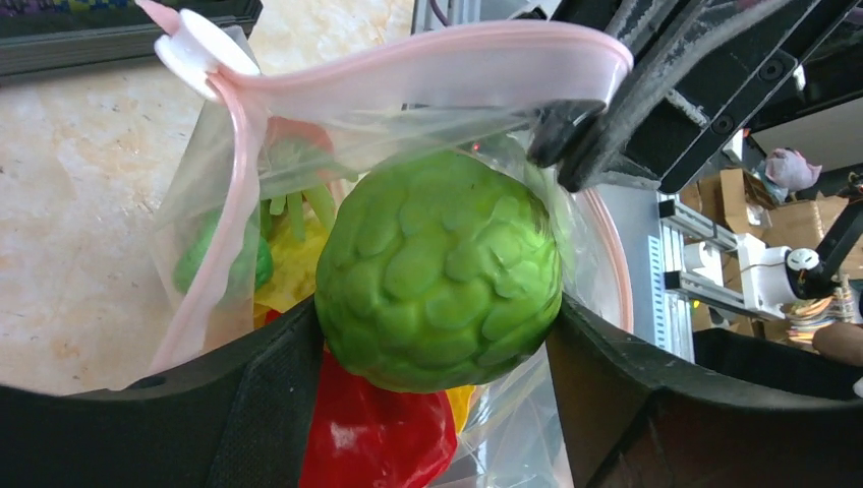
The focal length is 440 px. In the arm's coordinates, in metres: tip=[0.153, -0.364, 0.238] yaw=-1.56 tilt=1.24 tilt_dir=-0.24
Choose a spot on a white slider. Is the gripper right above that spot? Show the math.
White slider: at (198, 50)
Spot straight below the gripper: (438, 301)
Error right in the image ~ -0.084 m
Error up in the image ~ 0.036 m
Image right, in the arm's axes = (cos(yaw), sin(yaw)) = (cos(-1.56), sin(-1.56)) = (0.011, -1.000)
Image up, in the arm's axes = (-sin(yaw), cos(yaw)) = (1.000, 0.011)
Move = error right * image right + error up * image up = -0.084 * (0.011, -1.000) + 0.036 * (1.000, 0.011) = (0.035, 0.084) m
New position = tip + move = (0.153, -0.364) + (0.035, 0.084) = (0.188, -0.280) m
Distance to move = sqrt(0.035**2 + 0.084**2) = 0.091 m
Lined up (within 0.02 m)? 0.091 >= 0.02, so no
